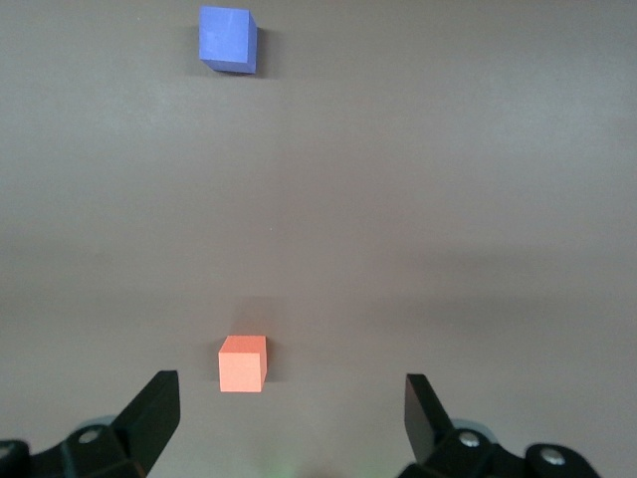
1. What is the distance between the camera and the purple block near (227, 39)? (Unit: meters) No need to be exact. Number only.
0.46
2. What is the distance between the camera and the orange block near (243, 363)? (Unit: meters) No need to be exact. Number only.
0.56
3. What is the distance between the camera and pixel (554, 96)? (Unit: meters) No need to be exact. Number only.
0.53
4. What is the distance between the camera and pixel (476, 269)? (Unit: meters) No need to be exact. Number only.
0.59
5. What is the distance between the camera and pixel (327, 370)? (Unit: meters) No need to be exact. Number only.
0.62
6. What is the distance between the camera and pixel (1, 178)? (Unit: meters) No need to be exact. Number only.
0.56
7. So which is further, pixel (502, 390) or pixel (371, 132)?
pixel (502, 390)
